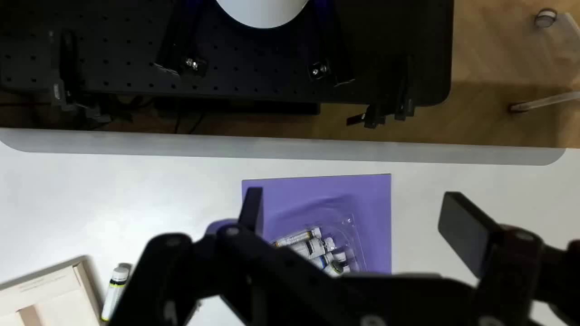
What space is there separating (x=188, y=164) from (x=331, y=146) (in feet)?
0.764

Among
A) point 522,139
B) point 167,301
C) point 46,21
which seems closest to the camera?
point 167,301

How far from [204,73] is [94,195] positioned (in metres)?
0.251

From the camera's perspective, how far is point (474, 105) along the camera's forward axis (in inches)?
64.02

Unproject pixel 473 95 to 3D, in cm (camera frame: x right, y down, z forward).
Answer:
(88.7, -33.6, 162.3)

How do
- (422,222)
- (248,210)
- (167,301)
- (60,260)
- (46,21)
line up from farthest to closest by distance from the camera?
(422,222) → (60,260) → (46,21) → (248,210) → (167,301)

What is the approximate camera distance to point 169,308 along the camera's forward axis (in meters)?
0.083

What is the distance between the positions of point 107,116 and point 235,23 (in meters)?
0.246

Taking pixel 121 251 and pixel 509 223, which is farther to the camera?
pixel 509 223

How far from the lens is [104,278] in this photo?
515 millimetres

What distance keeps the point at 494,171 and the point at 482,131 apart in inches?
47.22

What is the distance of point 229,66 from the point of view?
0.476 m

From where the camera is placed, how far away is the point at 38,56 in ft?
1.471

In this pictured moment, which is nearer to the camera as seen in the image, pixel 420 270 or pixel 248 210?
pixel 248 210

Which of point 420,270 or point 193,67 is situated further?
point 420,270

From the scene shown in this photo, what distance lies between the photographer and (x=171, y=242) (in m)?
0.105

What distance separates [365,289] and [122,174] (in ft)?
1.656

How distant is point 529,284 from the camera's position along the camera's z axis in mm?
85

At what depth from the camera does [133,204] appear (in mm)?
515

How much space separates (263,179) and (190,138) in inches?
5.19

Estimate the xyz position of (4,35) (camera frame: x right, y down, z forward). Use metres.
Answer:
(-0.381, -0.172, 0.442)

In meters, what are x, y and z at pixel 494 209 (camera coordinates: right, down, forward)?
(0.370, 0.082, 0.607)

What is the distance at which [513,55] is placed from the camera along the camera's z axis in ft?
5.404
